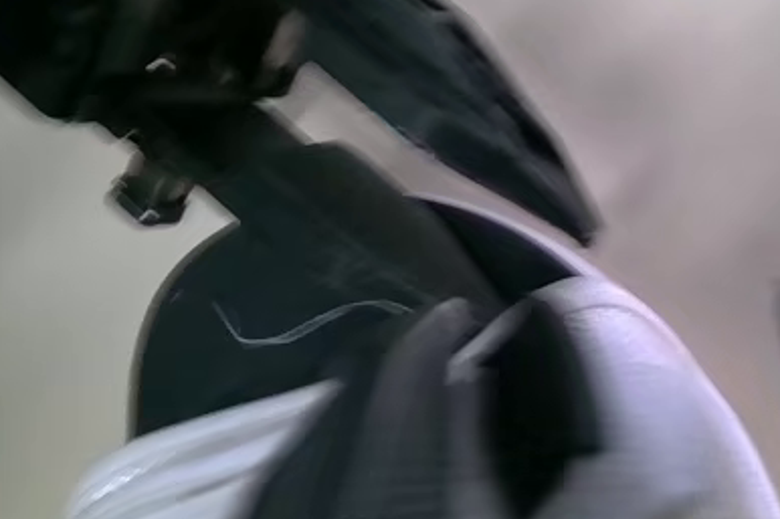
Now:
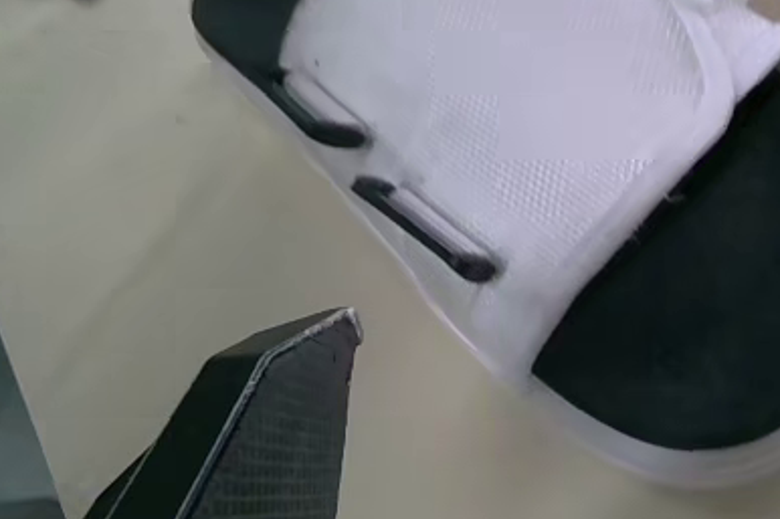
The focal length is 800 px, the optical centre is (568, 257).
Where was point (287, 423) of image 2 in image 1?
on the gripper
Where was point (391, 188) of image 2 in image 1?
moved
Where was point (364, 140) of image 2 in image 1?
moved
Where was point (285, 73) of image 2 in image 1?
moved
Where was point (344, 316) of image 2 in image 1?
on the gripper
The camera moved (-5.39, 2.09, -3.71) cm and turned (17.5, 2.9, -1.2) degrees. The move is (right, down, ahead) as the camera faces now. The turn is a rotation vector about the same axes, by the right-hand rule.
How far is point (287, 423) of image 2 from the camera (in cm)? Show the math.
In image 1: it moves with the camera, so can't triangulate
Estimated depth ≈ 7.9 cm
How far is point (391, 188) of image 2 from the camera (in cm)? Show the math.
In image 1: it moved, so can't triangulate
Estimated depth ≈ 16.7 cm
